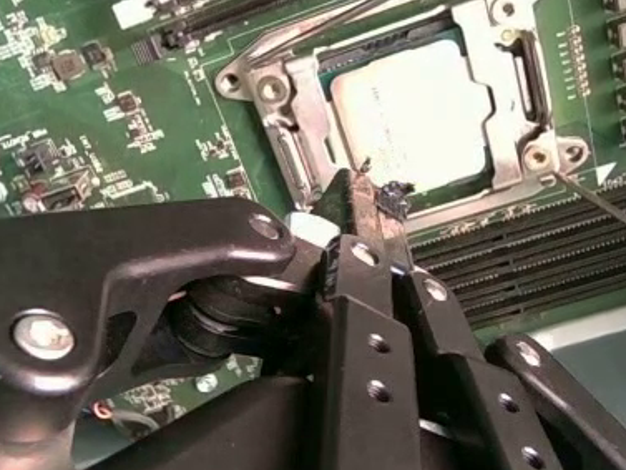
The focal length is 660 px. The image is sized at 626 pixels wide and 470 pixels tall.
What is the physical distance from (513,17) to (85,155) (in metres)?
0.136

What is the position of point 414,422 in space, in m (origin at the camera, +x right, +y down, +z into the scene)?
(0.013, 0.023, 0.081)

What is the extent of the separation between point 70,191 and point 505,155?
13.4 cm

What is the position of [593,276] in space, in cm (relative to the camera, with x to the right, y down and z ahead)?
(9.8, 1.4, 22.8)

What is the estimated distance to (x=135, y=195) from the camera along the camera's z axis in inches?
8.52

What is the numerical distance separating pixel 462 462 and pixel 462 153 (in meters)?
0.129

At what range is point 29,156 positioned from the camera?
21.0 cm

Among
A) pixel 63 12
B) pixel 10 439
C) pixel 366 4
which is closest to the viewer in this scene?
pixel 10 439

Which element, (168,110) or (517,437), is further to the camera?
(168,110)

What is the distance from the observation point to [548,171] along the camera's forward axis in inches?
8.17

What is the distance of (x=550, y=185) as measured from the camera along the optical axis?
0.210m

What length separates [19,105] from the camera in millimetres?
203

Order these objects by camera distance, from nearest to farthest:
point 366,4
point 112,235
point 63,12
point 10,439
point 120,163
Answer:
point 10,439 → point 112,235 → point 366,4 → point 63,12 → point 120,163

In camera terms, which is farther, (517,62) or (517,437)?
(517,62)

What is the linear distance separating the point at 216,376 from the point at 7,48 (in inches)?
5.22

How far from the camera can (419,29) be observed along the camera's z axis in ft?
0.621

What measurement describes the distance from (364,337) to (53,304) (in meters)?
0.042

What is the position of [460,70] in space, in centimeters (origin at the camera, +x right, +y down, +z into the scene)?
(4.3, -4.7, 19.1)

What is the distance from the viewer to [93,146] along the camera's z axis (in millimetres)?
209

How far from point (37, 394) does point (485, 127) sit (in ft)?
0.528

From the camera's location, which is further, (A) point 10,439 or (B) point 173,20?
(B) point 173,20

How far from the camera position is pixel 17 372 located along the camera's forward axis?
66 millimetres

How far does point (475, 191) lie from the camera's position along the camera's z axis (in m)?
0.211
